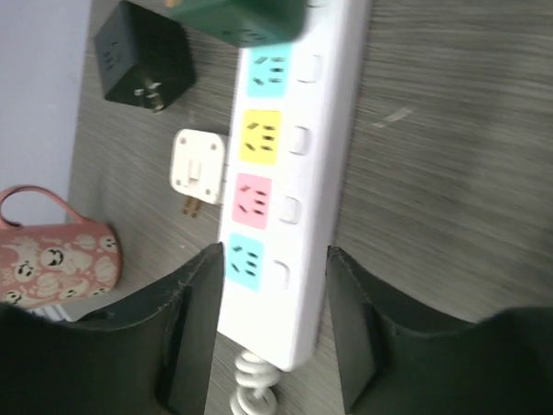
Looking through the camera, the power strip at pixel x=327, y=165 is about 20.8 centimeters away.
The camera sees the point at x=191, y=43 at a depth of 32.0 centimeters.
The point at x=547, y=114 appears at a camera distance of 16.0 centimeters.
The point at x=447, y=248 and the power strip at pixel x=327, y=165 sit about 7.9 centimeters from each other.
A straight line from the point at x=476, y=254 to the point at x=547, y=114 would be 7.3 centimeters long.
The camera is separated from the point at x=447, y=248 by 19.0 centimeters.
The point at x=91, y=390 and the point at x=286, y=16 sit about 19.2 centimeters from each other.
Looking through the camera, the point at x=286, y=16 is about 19.1 centimeters away.
